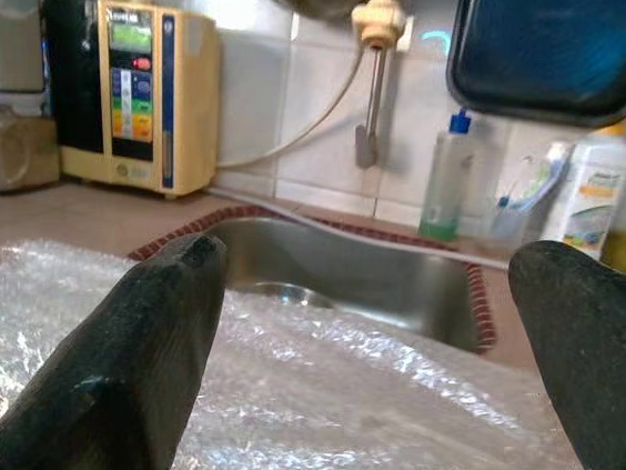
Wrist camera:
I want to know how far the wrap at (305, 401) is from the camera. roughly 291 mm
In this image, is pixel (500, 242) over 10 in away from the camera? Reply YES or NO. YES
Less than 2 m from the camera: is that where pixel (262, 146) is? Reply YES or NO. YES
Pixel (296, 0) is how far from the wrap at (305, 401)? roughly 600 mm
